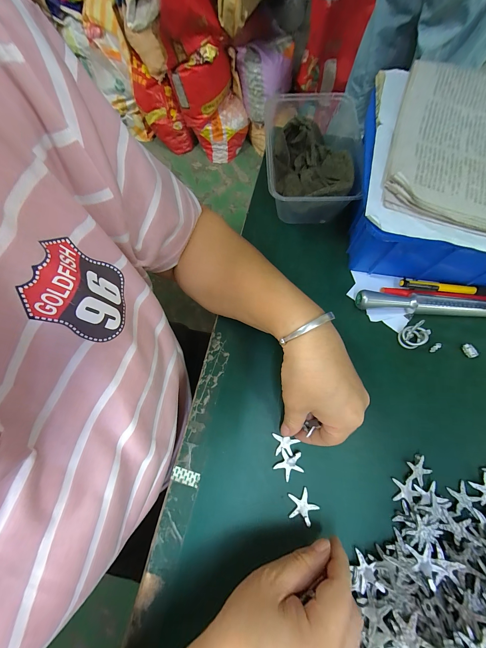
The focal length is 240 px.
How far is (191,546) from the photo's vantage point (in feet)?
0.726

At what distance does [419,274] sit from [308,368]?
20.2 cm

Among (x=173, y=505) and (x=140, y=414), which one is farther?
(x=173, y=505)

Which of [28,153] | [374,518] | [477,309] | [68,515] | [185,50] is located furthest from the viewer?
[185,50]

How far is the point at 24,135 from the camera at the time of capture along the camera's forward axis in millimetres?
122

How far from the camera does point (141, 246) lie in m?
0.211

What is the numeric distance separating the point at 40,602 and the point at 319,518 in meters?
0.210

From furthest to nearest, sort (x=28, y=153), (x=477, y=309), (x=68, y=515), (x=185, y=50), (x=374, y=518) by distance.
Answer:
(x=185, y=50) → (x=477, y=309) → (x=374, y=518) → (x=68, y=515) → (x=28, y=153)

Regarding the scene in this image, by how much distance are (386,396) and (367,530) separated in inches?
5.03

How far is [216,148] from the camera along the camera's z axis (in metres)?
1.441

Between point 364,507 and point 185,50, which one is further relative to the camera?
point 185,50

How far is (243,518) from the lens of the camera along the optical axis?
229 mm

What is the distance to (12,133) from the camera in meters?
0.117

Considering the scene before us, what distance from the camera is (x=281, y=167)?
12.35 inches

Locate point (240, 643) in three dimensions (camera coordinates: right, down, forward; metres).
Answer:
(-0.001, 0.199, 0.147)

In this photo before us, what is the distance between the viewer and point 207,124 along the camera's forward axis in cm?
138.1

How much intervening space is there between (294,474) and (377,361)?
0.153m

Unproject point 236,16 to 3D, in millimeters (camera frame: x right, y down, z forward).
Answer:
(-33, -1558, 1278)

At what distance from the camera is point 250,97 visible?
4.599ft

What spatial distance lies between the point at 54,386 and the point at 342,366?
0.206m

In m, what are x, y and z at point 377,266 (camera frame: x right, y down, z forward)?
(0.156, -0.066, 0.283)

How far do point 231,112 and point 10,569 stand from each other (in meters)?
1.787

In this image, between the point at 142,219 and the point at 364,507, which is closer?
the point at 142,219
